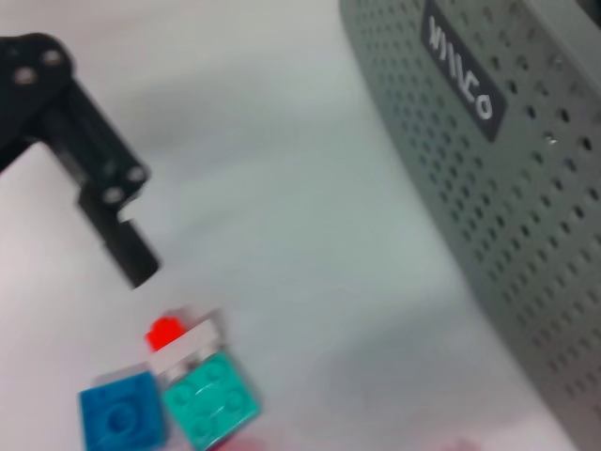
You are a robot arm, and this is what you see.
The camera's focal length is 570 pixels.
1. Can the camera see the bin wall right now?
Yes.
